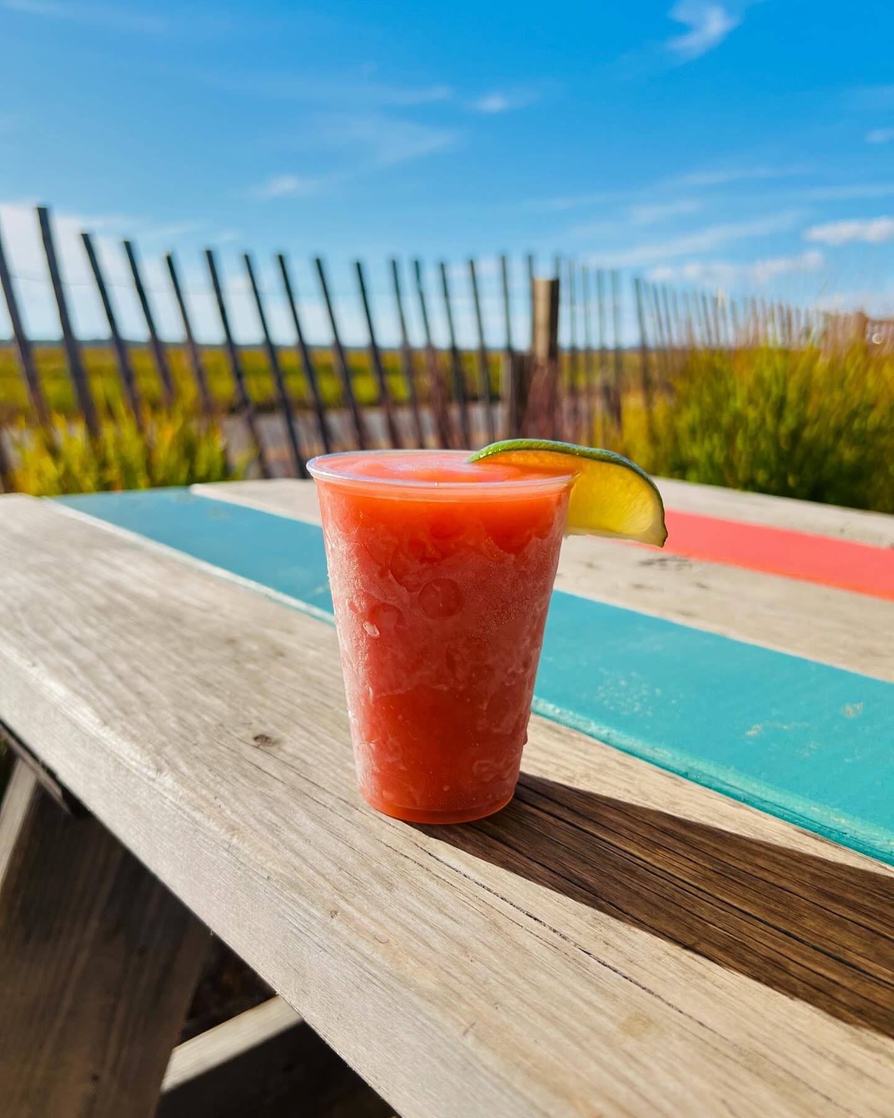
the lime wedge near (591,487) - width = 3.1 centimetres.
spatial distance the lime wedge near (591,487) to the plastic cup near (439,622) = 7.5 centimetres.
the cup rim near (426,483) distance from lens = 42.6 centimetres.
